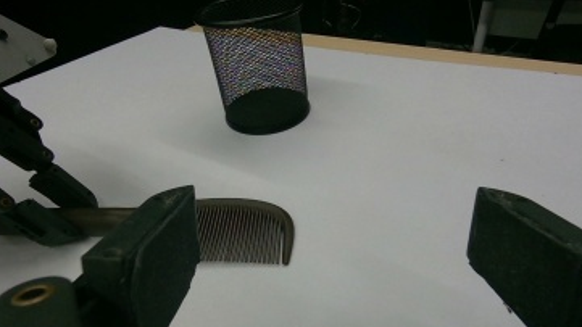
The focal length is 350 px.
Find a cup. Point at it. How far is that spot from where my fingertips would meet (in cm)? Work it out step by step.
Where the fingertips would meet: at (330, 203), depth ≈ 11.2 cm
Cup: at (249, 23), depth ≈ 25.2 cm
Forward = object depth - fingertip depth = 25.2 - 11.2 = 14.0 cm
Right of the fingertips ≈ -4.7 cm
Down from the fingertips ≈ -12.2 cm
Distance = sqrt(forward^2 + right^2 + down^2) = sqrt(14.0^2 + (-4.7)^2 + (-12.2)^2) = 19.2 cm
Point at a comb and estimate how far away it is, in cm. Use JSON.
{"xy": [244, 226], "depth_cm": 23.1}
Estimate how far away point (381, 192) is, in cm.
24.6
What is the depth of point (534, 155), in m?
0.258
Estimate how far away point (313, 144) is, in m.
0.298
